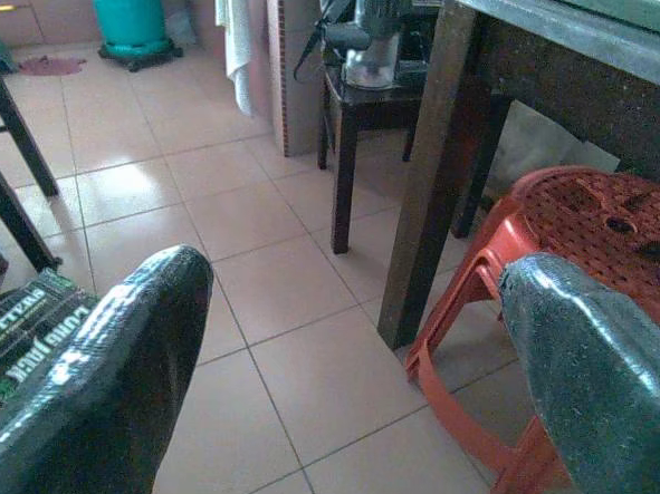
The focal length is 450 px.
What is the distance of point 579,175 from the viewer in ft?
2.078

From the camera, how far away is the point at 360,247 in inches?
46.03

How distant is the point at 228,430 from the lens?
2.714 feet

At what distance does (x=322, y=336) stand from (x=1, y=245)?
0.841 meters

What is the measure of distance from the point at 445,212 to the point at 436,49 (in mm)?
238

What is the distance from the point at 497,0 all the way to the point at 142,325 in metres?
0.463

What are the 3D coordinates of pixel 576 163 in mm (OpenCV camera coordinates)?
(552, -188, 1015)

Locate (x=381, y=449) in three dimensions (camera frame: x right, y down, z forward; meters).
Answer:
(0.093, 0.365, 0.814)

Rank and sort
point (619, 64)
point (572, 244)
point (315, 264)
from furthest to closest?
point (315, 264) → point (572, 244) → point (619, 64)

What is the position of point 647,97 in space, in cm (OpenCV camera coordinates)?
(24.5, -11.6, 35.2)

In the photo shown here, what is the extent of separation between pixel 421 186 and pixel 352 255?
1.621ft

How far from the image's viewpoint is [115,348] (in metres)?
0.064

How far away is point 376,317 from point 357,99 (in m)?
0.468

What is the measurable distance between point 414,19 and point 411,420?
78.2 cm

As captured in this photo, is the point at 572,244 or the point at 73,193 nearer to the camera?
the point at 572,244

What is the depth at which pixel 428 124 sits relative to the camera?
614 millimetres

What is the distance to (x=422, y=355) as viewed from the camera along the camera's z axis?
0.820 metres

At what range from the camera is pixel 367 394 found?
88.4cm

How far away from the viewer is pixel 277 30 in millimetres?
1202

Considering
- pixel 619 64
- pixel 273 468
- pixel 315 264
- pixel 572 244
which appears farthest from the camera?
pixel 315 264

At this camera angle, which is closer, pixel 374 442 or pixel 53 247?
pixel 374 442

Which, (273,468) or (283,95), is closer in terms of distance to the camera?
(273,468)

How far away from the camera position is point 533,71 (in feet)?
1.458
